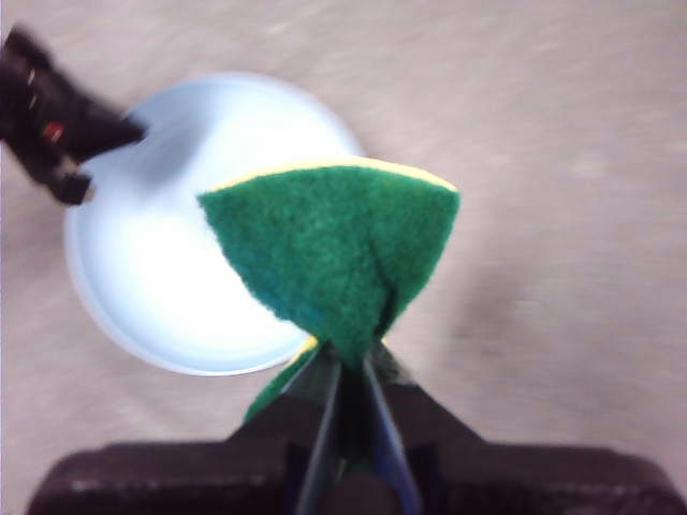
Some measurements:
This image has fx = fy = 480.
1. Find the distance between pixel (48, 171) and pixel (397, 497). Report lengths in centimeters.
~33 cm
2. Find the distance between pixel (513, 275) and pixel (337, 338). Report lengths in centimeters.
~27 cm
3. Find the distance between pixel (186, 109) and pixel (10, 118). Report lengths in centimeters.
~16 cm
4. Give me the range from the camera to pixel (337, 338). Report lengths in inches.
Looks like 5 in.
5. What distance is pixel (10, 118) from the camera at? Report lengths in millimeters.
It's roughly 291 mm from the lens.
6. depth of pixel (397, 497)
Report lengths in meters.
It's 0.07 m away.
